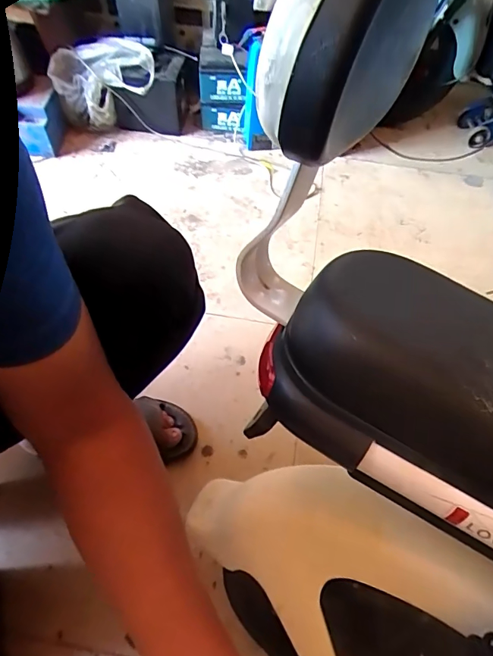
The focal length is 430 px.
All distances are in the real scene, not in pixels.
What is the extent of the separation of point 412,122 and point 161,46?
0.78m

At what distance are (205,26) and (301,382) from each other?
130.1 cm

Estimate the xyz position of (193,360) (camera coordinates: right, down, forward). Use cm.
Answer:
(-10.8, 6.6, 88.3)

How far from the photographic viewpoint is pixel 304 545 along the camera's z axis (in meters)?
0.41

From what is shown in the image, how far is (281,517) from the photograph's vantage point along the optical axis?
0.43 meters

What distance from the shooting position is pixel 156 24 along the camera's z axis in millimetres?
1140

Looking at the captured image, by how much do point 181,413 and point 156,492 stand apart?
1.401ft

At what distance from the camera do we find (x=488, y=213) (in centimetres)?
119.9

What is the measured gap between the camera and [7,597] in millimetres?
656

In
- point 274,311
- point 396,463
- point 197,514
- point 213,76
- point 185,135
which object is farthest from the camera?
point 185,135

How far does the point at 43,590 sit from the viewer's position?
2.178 feet

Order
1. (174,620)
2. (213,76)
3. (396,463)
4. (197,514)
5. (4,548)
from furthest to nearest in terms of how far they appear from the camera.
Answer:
(213,76)
(4,548)
(197,514)
(174,620)
(396,463)

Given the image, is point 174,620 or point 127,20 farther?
point 127,20

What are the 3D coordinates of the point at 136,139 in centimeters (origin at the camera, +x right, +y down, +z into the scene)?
(-32.2, -54.9, 125.6)

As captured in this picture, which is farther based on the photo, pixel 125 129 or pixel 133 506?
pixel 125 129

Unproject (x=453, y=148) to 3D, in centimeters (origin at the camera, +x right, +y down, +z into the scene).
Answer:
(65.1, -56.5, 135.3)

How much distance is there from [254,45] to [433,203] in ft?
2.10

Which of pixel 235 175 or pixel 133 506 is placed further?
pixel 235 175

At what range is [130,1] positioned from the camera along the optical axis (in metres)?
1.09

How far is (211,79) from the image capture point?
1.14 metres

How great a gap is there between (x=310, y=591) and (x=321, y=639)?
1.91 inches

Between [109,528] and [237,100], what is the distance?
113.5 centimetres

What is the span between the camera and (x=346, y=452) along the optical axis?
0.889ft
